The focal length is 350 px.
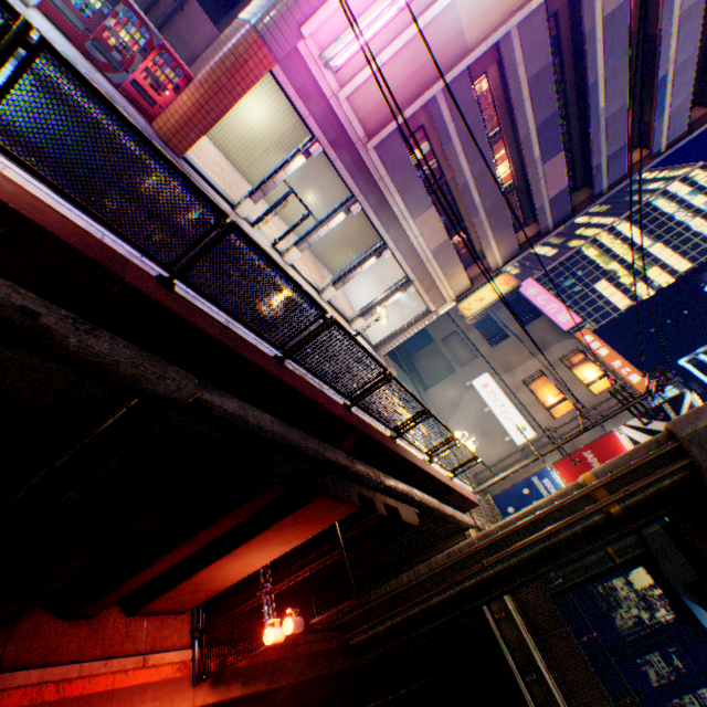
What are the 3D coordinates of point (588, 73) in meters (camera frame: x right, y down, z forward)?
(9.56, -11.41, 14.40)

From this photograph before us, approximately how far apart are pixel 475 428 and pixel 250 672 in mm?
21050

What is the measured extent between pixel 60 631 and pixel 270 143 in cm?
2106

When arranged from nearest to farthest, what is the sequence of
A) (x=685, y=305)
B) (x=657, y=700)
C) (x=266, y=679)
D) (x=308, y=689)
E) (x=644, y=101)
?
(x=266, y=679)
(x=308, y=689)
(x=644, y=101)
(x=685, y=305)
(x=657, y=700)

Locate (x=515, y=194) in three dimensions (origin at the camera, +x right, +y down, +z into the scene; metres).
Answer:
(8.73, -8.56, 19.08)

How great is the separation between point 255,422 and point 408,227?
1356cm

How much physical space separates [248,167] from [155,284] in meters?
18.2

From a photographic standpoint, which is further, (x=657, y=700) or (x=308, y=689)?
(x=657, y=700)

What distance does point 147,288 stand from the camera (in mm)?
4402

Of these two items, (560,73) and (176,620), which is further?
(560,73)

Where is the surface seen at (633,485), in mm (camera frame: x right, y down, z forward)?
(8918, 4204, 11258)

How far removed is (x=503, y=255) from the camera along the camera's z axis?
1970 centimetres

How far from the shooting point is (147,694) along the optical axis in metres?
7.84

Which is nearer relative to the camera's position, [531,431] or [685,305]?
[531,431]

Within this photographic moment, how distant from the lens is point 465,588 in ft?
41.7

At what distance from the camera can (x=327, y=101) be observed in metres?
12.5

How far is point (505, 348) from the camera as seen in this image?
28656 mm

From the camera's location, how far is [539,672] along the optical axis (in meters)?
12.3

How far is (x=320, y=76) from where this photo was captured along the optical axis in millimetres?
11867

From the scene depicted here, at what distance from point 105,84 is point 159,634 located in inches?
605

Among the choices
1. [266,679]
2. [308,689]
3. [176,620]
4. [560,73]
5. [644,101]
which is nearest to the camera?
[176,620]

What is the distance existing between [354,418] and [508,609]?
458 inches

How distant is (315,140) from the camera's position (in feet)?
43.6
